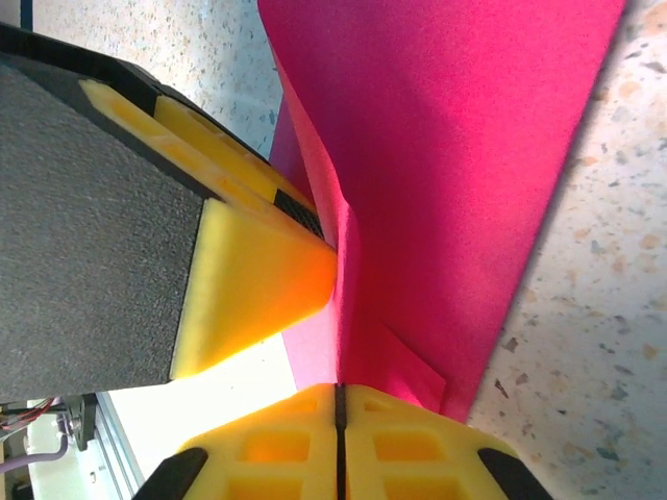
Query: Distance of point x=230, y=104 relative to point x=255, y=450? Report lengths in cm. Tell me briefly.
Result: That's roughly 13 centimetres.
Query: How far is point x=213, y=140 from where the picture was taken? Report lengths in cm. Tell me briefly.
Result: Depth: 11 centimetres.
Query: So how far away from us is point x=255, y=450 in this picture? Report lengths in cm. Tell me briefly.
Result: About 7 centimetres from the camera.
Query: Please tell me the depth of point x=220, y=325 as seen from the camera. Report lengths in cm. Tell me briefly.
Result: It's roughly 7 centimetres from the lens.
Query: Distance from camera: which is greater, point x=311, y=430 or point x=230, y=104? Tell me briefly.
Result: Point x=230, y=104 lies farther out.
